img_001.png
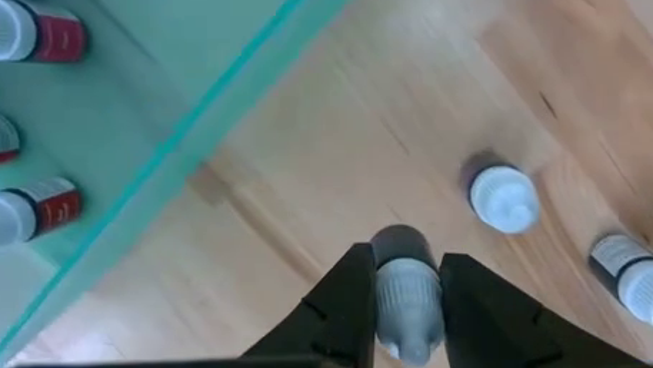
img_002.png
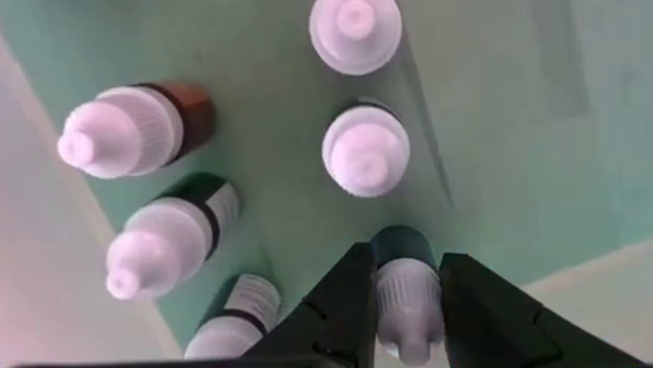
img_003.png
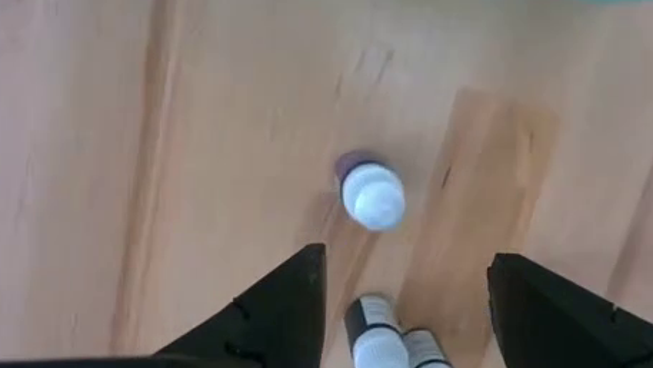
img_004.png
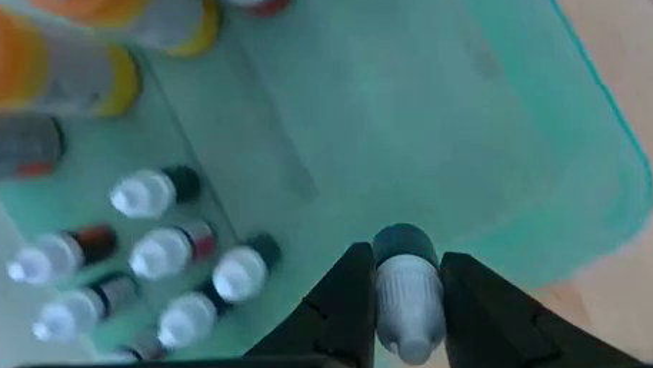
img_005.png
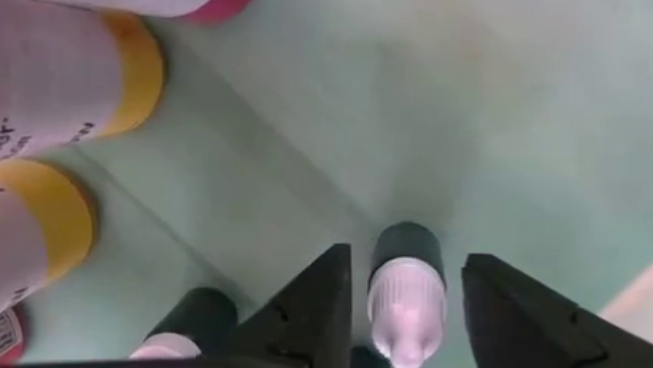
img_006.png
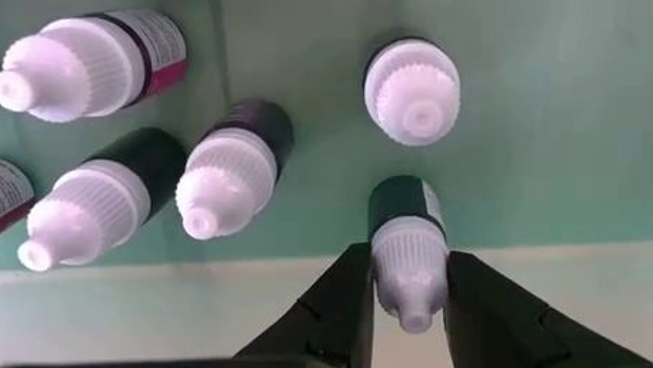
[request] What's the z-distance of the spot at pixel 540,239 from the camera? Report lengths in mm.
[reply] 130
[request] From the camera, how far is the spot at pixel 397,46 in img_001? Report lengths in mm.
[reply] 153
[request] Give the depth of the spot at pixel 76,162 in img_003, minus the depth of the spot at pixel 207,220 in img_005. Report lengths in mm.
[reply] 21
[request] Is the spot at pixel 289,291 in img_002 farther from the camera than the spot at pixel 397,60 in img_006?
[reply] Yes.
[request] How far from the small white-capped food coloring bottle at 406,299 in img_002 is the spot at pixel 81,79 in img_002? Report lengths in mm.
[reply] 99
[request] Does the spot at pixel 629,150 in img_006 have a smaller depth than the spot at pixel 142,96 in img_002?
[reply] No.
